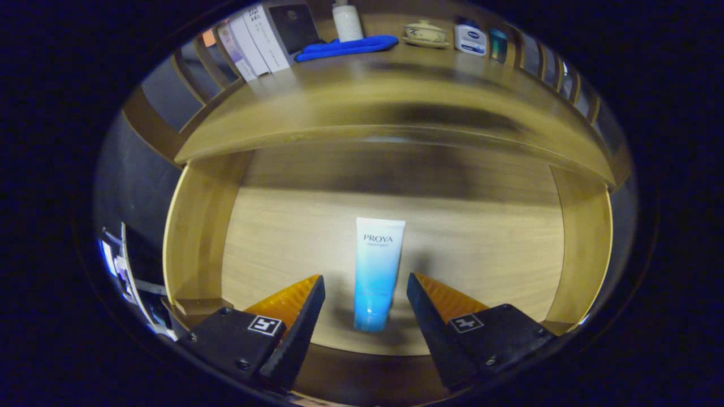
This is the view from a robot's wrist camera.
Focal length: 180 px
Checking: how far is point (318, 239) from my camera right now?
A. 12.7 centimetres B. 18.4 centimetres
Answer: B. 18.4 centimetres
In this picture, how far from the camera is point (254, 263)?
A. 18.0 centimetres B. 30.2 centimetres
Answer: A. 18.0 centimetres
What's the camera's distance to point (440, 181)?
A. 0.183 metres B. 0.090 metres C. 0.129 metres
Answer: A. 0.183 metres
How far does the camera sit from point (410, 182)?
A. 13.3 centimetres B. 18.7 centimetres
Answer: B. 18.7 centimetres
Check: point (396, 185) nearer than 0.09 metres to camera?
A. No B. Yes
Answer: A. No
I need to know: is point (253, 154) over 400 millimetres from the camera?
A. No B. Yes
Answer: A. No
